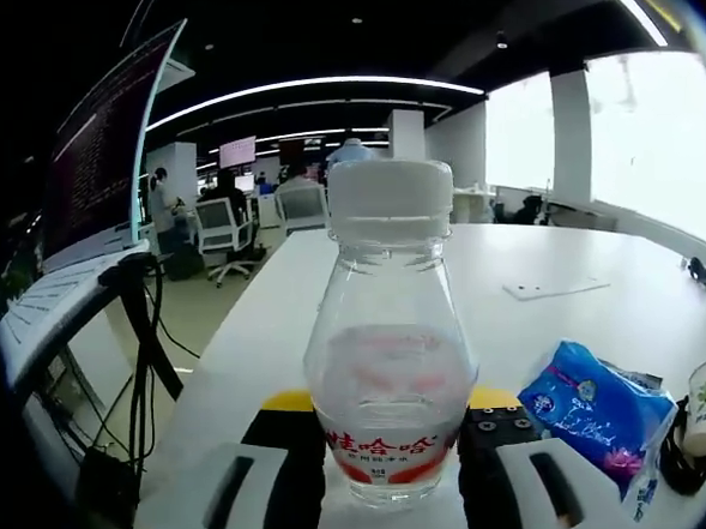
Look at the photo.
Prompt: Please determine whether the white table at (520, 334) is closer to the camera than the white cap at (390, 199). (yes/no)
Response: no

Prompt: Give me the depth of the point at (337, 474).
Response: The camera is 12.8 centimeters from the point at (337, 474).

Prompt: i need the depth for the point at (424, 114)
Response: The depth is 521.4 centimeters.

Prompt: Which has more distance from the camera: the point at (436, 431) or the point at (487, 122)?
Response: The point at (487, 122) is farther.

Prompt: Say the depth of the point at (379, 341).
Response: The depth is 6.2 centimeters.

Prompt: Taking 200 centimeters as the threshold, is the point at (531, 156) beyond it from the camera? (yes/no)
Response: yes

